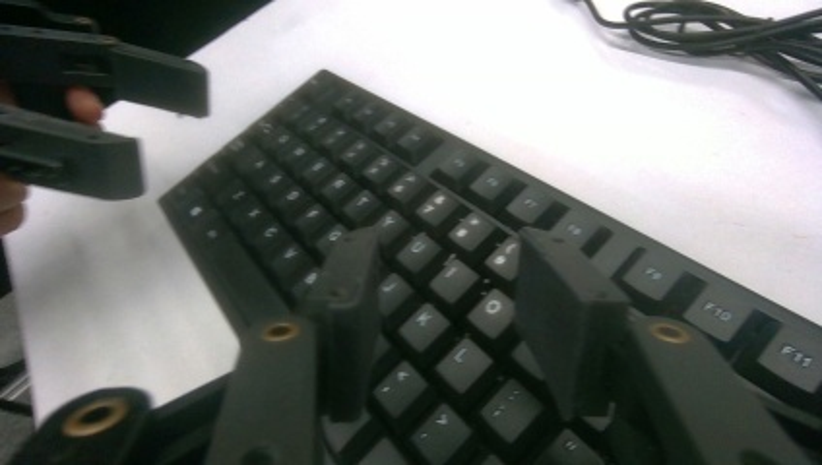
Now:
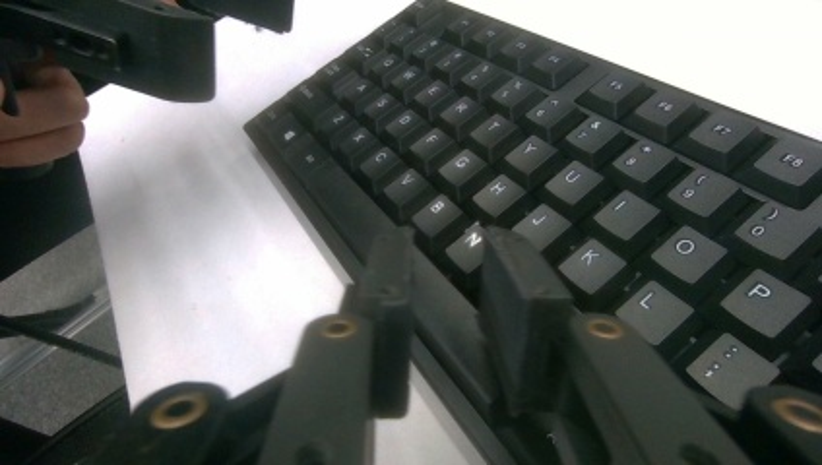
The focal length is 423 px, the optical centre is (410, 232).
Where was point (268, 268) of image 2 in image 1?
[178, 336]
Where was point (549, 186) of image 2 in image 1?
[399, 257]
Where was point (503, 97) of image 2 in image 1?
[372, 174]
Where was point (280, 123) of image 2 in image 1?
[188, 198]
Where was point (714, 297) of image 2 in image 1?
[509, 348]
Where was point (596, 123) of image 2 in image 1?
[439, 198]
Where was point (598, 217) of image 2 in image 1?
[432, 284]
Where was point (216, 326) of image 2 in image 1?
hidden
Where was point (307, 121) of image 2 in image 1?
[212, 196]
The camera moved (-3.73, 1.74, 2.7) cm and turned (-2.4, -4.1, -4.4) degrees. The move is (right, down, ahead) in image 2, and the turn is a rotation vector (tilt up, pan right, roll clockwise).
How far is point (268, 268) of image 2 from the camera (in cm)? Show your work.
In image 1: (178, 336)
Lens distortion: small
Without the rotation = (178, 336) rotated by (2.4, 4.1, 4.4) degrees = (211, 298)
Parallax in x = 211 - 268 = -57 px
Pixels from centre = 211 - 410 = -199 px
Depth = (focal length * move right - pixels from centre * move ahead) / parallax = (423 * (-3.73) - (-199) * 2.7) / (-57) = (-1577.79 - (-537.3)) / (-57) = -1040.49 / (-57) = 18.3 cm
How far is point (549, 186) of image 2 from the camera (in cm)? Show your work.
In image 1: (399, 257)
Lens distortion: small
Without the rotation = (399, 257) rotated by (2.4, 4.1, 4.4) degrees = (428, 240)
Parallax in x = 428 - 549 = -121 px
Pixels from centre = 428 - 410 = 18 px
Depth = (focal length * move right - pixels from centre * move ahead) / parallax = (423 * (-3.73) - 18 * 2.7) / (-121) = (-1577.79 - 48.6) / (-121) = -1626.39 / (-121) = 13.4 cm
